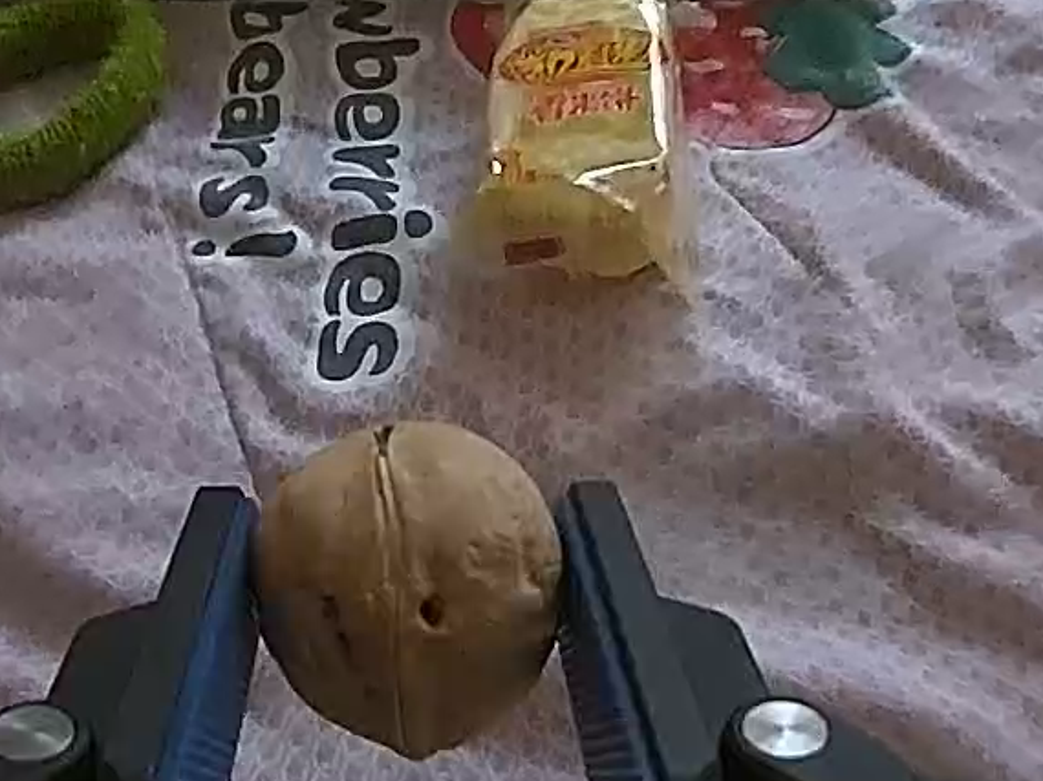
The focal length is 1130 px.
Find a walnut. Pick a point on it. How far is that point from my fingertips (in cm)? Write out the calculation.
Where the fingertips would meet: pixel (421, 540), depth ≈ 12.9 cm
Walnut: pixel (407, 564), depth ≈ 10.4 cm
Ahead = object depth - fingertip depth = 10.4 - 12.9 = -2.5 cm
Right of the fingertips ≈ -0.2 cm
Down from the fingertips ≈ -0.5 cm
Total distance = √(ahead² + right² + down²) = √((-2.5)² + (-0.2)² + (-0.5)²) = 2.6 cm
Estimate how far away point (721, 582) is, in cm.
17.6
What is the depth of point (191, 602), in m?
0.098
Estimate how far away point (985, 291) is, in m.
0.207
